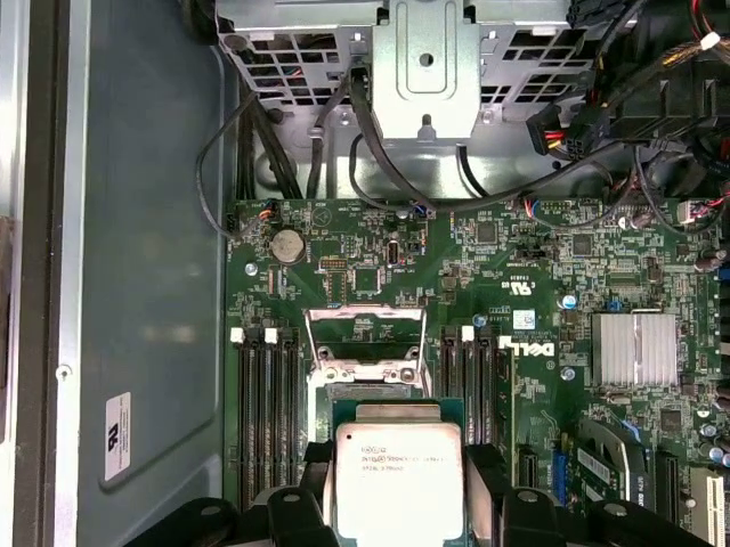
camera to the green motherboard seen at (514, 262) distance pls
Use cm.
28 cm.
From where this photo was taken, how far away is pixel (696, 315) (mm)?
270 mm.
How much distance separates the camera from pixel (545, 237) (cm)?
28 cm.
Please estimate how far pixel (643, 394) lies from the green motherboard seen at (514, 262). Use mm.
111 mm.
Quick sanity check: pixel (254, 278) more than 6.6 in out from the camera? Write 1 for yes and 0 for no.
1
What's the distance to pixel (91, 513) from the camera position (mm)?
157 mm.
